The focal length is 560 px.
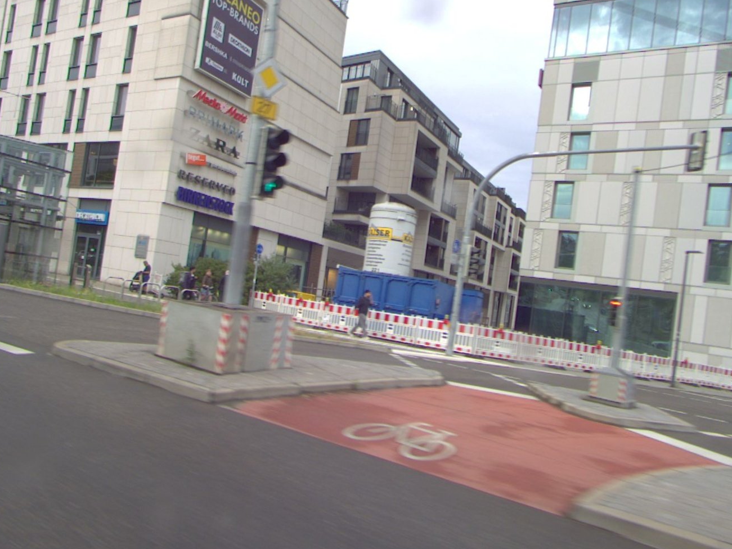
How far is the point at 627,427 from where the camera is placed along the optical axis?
810 centimetres

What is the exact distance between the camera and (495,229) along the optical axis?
79199 mm

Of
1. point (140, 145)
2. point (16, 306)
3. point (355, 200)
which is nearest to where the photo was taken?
point (16, 306)

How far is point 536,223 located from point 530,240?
102 cm

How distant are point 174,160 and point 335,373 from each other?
2357 centimetres

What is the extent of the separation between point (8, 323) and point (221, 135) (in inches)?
938

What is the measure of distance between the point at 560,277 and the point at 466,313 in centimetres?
1446

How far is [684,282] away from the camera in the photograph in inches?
1184

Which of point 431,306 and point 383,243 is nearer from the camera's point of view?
point 431,306

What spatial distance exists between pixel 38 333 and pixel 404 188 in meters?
42.8

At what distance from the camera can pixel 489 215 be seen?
7816 centimetres

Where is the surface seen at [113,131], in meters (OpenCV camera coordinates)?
(-14.35, -7.83, 31.08)

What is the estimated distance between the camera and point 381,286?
2235cm

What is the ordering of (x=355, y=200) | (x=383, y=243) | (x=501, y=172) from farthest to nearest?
1. (x=355, y=200)
2. (x=383, y=243)
3. (x=501, y=172)

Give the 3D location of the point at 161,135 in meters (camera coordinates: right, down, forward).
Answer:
(-10.82, -7.10, 29.00)

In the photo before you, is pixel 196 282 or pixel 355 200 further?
pixel 355 200

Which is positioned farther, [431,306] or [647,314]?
[647,314]

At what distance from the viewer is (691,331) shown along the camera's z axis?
29.7 metres

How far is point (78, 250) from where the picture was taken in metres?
32.0

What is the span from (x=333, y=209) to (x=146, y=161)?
75.5 ft

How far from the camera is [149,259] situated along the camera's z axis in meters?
28.6

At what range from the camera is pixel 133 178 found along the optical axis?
29.9 metres

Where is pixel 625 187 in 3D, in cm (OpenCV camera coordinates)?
(1465, -478, 3195)
